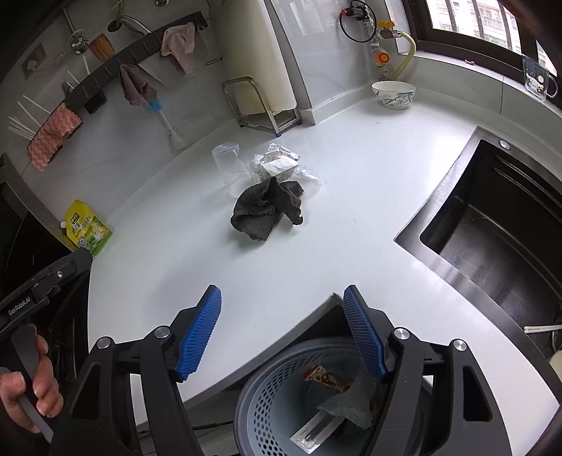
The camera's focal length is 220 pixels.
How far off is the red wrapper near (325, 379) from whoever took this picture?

35.1 cm

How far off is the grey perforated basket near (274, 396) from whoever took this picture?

30.0 cm

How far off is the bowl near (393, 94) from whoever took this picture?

37.6 cm

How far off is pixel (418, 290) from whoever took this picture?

19.3 cm

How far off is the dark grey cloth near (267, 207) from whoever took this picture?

30.0 cm

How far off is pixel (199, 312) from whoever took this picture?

9.0 cm

